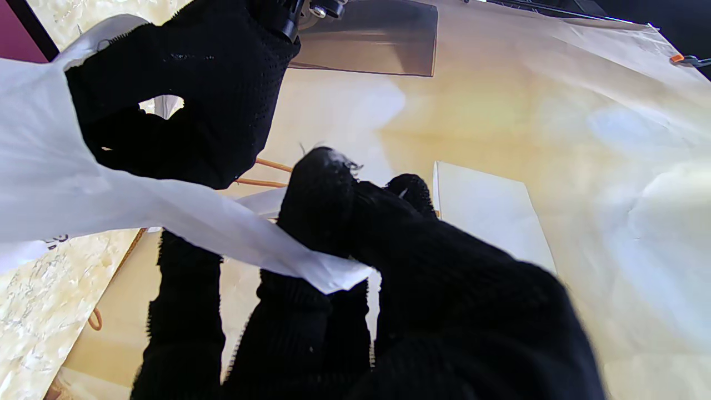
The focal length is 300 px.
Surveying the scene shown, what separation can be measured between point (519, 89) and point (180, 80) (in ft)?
2.241

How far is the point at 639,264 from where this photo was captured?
444 mm

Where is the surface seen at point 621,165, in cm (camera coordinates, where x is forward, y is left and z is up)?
(54.7, -51.0, 5.9)

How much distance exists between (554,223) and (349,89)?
1.427ft

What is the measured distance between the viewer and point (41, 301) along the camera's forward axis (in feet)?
0.984

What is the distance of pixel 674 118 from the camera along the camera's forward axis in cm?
64.1

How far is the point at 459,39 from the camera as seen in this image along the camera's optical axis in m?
0.700

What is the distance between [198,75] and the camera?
129mm

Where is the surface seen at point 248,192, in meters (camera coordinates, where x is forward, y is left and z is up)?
(0.527, 0.163, 0.010)

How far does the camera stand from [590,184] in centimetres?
51.8

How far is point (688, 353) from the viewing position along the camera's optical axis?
1.235ft

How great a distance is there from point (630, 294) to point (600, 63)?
0.589 metres

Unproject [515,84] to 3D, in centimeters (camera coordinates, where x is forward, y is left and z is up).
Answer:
(63.0, -36.3, 23.7)

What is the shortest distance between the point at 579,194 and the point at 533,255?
164 millimetres

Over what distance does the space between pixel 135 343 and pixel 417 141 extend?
1.664 feet

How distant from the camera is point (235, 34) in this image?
13.2 centimetres

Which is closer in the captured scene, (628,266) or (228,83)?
(228,83)

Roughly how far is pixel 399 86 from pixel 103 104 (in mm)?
566

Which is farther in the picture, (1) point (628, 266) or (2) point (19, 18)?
(1) point (628, 266)

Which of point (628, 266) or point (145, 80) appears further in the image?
point (628, 266)

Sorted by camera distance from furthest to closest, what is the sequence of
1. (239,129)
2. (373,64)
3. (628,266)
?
(373,64)
(628,266)
(239,129)

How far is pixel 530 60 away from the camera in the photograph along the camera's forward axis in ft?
2.217

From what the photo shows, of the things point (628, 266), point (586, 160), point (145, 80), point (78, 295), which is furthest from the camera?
point (586, 160)
